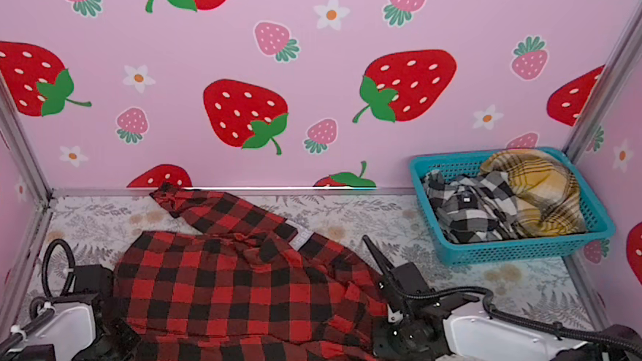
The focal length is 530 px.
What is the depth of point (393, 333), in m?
0.819
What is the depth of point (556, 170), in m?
1.095
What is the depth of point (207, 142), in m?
1.172
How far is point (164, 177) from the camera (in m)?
1.249
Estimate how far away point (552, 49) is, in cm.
100.6
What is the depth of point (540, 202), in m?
1.094
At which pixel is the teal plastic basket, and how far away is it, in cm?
(600, 226), 105.4 cm
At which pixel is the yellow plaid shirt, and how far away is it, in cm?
(548, 197), 108.9 cm
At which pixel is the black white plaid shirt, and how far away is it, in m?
(483, 207), 1.076 m
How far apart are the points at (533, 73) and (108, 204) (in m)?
0.935
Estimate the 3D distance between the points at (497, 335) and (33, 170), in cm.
101.9
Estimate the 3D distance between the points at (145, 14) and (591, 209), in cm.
94.6
